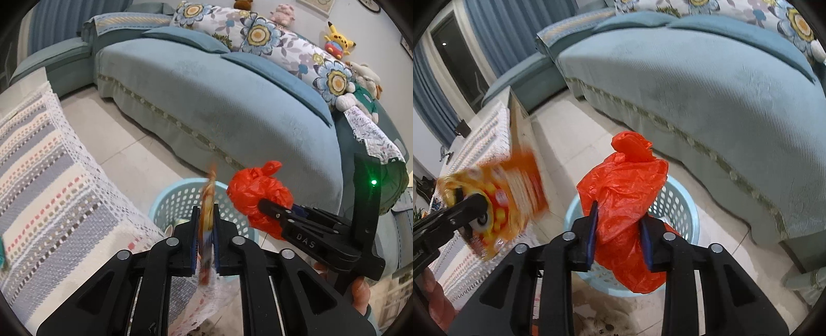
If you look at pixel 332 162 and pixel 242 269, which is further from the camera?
pixel 332 162

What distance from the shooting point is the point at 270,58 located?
0.715 m

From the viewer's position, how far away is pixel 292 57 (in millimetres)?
647

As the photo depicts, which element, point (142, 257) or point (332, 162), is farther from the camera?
point (332, 162)

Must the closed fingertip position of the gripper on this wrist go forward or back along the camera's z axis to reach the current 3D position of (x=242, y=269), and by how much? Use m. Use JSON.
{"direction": "back", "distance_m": 0.065}

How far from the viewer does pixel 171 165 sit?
0.746 m

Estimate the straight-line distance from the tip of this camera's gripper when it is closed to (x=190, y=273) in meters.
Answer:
0.067

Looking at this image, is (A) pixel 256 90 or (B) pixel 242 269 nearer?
(B) pixel 242 269

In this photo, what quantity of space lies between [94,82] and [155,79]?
0.837 meters

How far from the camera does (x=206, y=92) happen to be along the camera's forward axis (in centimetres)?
48.6

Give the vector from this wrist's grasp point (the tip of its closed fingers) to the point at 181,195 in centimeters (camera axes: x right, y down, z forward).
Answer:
(-6.6, 3.0, 29.5)

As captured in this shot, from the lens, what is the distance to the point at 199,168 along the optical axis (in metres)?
0.719

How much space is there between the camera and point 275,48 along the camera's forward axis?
26.48 inches

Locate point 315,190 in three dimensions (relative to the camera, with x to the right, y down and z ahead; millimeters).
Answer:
(372, 67, 445)

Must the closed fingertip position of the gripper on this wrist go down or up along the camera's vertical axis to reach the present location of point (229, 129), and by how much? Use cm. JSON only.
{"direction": "up", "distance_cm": 17.5}

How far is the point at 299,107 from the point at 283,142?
27.9 cm

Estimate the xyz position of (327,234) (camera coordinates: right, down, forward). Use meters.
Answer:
(0.107, 0.056, 0.102)

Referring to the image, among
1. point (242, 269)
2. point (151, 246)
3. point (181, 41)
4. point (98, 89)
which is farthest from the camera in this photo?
point (98, 89)

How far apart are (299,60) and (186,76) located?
70.0 centimetres

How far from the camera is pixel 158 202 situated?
347 mm

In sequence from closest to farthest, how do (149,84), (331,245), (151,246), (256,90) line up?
(331,245)
(151,246)
(256,90)
(149,84)

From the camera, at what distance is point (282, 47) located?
0.651m

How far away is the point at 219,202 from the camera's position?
470 millimetres

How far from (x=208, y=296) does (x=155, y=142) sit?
0.761 metres

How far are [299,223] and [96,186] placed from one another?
245 millimetres

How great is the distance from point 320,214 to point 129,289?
21.6cm

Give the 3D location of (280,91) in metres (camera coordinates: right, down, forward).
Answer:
(0.336, -0.358, 0.599)
